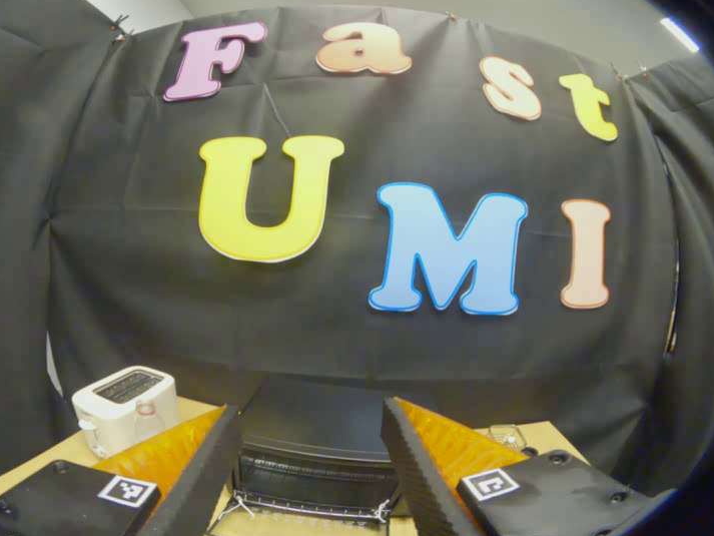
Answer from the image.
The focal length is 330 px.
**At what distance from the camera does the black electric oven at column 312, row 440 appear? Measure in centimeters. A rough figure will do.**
41 centimeters

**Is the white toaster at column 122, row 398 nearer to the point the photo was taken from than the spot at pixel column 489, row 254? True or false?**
True

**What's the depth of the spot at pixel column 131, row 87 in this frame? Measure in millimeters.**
656 millimeters

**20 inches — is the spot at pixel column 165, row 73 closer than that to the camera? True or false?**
False

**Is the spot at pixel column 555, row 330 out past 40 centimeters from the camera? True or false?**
True

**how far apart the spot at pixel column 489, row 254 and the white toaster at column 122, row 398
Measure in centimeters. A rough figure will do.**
86 centimeters

